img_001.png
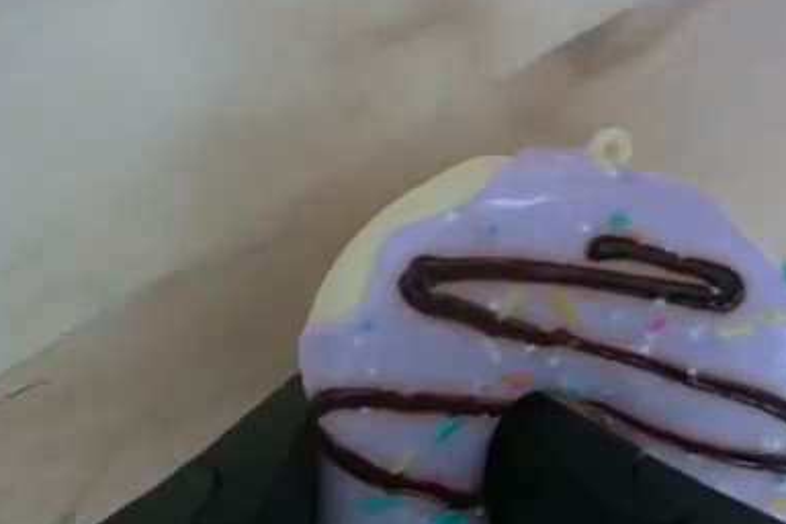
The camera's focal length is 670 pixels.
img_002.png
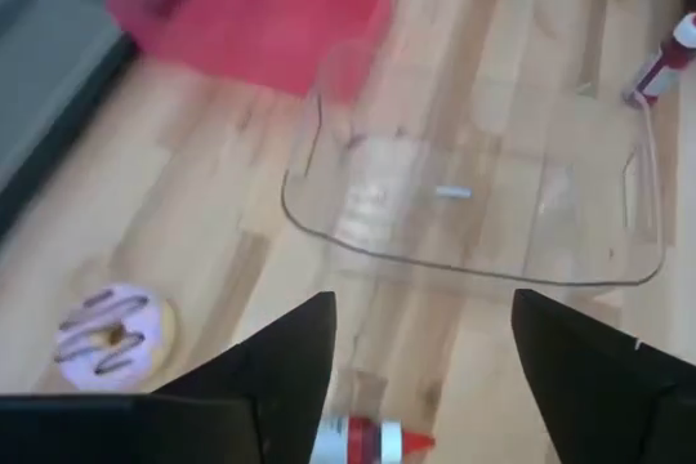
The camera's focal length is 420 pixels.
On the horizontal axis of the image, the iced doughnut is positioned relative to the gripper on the left.
